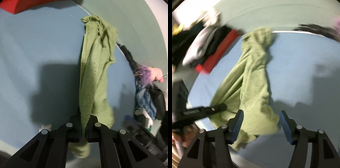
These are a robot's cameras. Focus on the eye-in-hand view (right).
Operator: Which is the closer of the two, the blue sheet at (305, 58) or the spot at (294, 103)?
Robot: the spot at (294, 103)
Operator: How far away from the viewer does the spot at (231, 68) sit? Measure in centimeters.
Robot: 35.4 cm
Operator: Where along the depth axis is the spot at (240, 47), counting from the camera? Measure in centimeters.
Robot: 41.9 cm
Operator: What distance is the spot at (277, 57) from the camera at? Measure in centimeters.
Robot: 28.4 cm
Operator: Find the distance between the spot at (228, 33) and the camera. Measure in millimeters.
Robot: 434 mm
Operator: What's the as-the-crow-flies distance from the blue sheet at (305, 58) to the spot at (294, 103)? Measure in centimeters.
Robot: 17.1 cm
